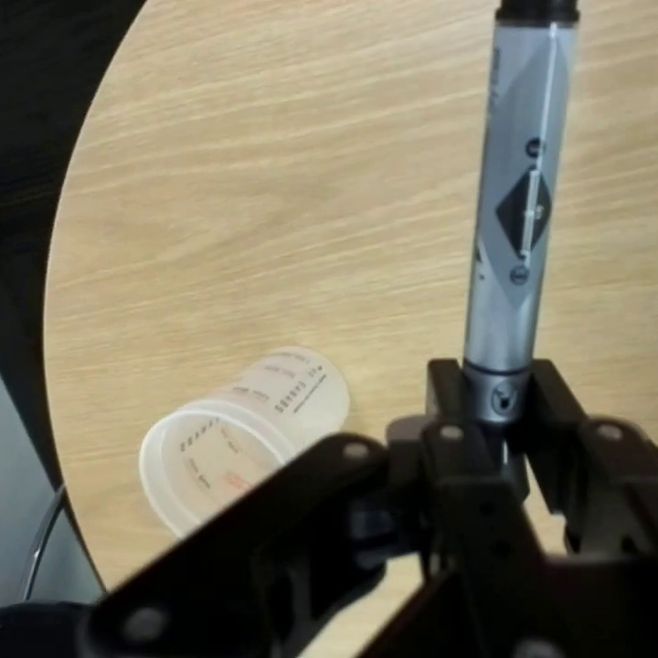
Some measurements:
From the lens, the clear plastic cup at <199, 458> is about 392 mm away.
